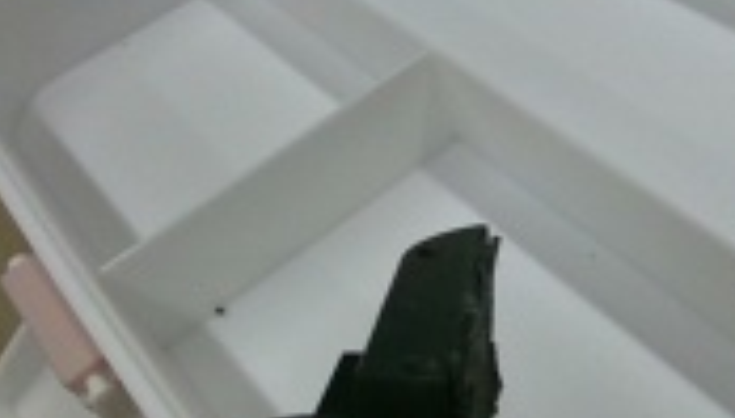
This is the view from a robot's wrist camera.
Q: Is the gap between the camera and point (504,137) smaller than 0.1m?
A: Nope
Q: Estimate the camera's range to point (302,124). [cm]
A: Approximately 21.8cm
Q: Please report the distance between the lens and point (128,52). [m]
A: Approximately 0.255m
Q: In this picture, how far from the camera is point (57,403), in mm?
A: Approximately 186mm
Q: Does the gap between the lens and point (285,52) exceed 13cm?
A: Yep
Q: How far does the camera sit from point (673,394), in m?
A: Approximately 0.146m
